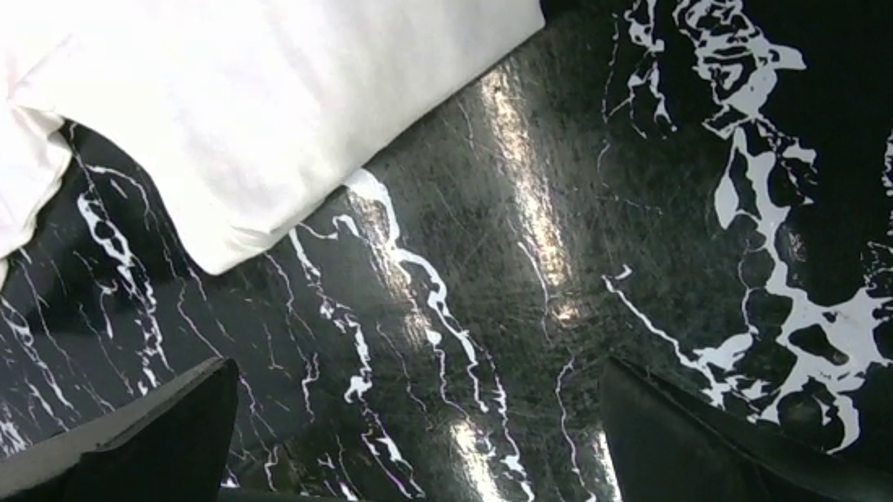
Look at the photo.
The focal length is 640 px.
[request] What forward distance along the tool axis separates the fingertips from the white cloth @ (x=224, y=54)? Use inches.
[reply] 4.3 in
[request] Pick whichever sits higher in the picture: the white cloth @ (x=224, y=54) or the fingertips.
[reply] the white cloth @ (x=224, y=54)
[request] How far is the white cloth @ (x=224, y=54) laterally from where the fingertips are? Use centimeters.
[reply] left 6.2 cm
